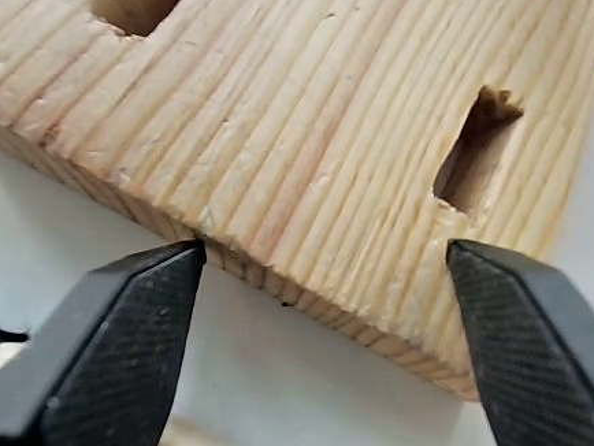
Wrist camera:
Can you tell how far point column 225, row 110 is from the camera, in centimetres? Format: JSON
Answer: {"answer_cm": 10.1}
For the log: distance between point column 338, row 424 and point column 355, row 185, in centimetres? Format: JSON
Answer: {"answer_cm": 6.0}
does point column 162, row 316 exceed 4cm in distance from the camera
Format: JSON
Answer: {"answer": true}
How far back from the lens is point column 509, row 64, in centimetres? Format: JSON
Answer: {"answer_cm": 11.9}
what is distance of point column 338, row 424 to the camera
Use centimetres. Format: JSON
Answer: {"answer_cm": 10.4}
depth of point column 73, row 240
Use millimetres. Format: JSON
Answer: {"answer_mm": 108}
